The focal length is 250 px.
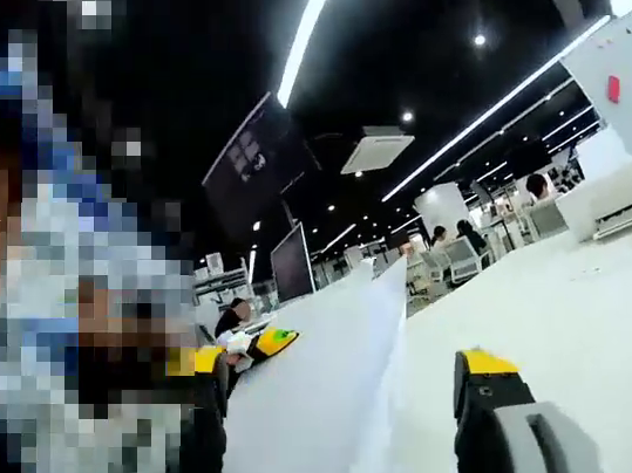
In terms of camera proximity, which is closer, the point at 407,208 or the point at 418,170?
the point at 418,170

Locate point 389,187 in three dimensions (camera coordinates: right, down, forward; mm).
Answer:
(1630, -1096, 5258)

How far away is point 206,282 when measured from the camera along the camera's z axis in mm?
4574

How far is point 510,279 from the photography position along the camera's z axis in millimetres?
500

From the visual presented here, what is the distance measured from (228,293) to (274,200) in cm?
424.7

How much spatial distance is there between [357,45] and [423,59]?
91.0 centimetres

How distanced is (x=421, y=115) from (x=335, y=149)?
1443 mm

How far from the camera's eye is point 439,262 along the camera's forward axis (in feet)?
11.049

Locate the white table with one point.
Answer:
[573,310]

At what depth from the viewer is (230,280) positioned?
4.677m

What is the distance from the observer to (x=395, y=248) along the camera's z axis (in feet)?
17.120

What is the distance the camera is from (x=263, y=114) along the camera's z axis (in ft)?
2.582

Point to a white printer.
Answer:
(614, 207)

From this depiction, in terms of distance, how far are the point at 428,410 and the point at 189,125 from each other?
2939 millimetres

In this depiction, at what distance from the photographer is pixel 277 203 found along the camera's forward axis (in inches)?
34.68

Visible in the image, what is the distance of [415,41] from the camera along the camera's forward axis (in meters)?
1.890

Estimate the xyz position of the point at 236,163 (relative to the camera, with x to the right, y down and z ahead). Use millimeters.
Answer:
(-325, -294, 930)

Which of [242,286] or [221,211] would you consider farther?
[242,286]

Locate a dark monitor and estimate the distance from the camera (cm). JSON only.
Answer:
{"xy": [290, 264], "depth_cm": 87.6}

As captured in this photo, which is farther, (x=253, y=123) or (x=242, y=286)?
(x=242, y=286)
